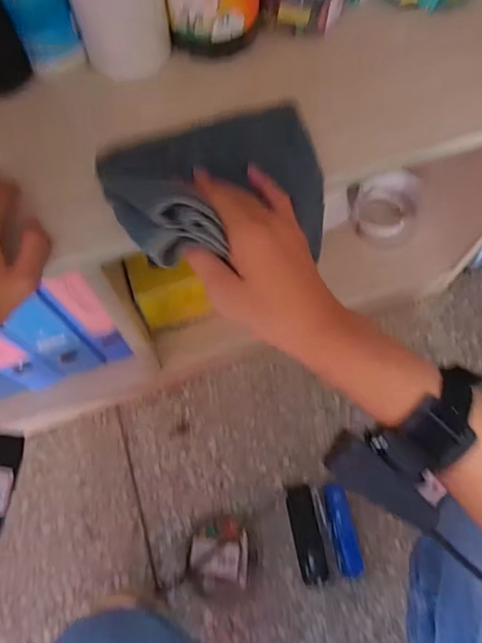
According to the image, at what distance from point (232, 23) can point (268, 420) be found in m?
0.595

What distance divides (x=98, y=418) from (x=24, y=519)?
6.90 inches

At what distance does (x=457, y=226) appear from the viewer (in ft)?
2.389

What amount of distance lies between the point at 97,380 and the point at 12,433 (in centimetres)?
48.1

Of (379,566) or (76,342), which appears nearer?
(76,342)

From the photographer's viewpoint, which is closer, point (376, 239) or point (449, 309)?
point (376, 239)

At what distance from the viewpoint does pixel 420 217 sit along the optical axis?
0.778 m

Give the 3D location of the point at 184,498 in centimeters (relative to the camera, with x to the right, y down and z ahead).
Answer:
(-9.1, 26.8, 74.8)

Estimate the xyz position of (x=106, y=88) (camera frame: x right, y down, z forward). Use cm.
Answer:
(-14.5, -25.0, 44.4)

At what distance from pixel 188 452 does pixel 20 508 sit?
0.268 meters

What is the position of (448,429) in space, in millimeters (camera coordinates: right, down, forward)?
(119, 59, 277)

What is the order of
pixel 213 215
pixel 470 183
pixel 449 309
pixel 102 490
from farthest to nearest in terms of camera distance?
pixel 449 309 → pixel 102 490 → pixel 470 183 → pixel 213 215

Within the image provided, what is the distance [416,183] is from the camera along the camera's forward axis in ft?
2.517

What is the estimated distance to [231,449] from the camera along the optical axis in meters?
0.775

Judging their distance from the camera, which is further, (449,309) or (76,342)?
(449,309)

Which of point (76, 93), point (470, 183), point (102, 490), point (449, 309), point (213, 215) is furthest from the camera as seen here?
point (449, 309)

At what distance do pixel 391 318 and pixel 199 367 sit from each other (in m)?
0.360

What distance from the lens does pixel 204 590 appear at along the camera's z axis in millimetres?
700

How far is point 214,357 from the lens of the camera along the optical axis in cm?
81.4

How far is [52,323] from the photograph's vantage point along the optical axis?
0.525 m

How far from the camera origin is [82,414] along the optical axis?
776 millimetres

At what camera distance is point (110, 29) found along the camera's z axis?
1.307ft

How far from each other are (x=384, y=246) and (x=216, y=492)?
49.1cm
